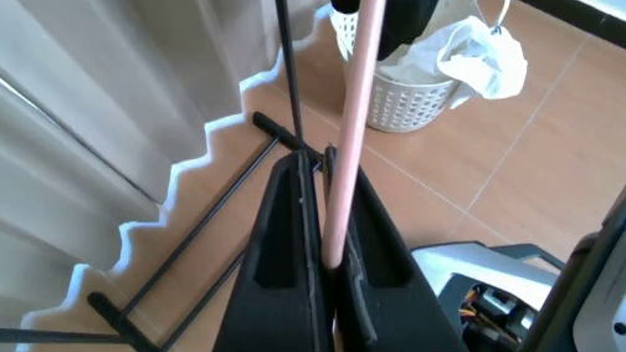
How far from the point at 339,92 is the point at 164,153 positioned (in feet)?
2.054

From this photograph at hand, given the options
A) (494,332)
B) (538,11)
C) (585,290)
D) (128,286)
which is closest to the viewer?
(585,290)

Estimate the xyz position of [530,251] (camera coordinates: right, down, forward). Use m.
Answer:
(0.499, 0.175, 0.954)

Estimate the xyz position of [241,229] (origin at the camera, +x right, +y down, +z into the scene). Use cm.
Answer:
(-22.5, 16.7, 125.3)

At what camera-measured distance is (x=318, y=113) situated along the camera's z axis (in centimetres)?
141.3

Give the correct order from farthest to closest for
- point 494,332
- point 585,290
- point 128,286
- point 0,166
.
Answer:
1. point 128,286
2. point 494,332
3. point 0,166
4. point 585,290

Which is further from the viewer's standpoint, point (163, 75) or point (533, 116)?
point (533, 116)

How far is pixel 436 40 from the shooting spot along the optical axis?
111.7 centimetres

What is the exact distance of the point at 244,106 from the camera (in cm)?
141.0

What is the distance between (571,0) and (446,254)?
107.7 centimetres

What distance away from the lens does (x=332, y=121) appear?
54.62 inches

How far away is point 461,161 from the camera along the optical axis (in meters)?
1.322

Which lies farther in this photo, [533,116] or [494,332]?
[533,116]

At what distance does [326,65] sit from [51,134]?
0.963 meters

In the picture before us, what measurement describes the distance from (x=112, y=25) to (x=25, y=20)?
0.170 metres

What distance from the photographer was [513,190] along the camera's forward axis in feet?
4.179

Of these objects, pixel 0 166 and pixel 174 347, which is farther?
pixel 174 347

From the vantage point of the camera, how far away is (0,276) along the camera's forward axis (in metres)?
0.866

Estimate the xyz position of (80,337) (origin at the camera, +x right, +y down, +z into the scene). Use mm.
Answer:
(-509, 354, 836)

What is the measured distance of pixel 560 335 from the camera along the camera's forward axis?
0.969 feet

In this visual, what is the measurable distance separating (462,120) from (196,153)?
0.888m

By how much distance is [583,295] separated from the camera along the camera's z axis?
0.983ft

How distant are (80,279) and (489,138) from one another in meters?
1.371
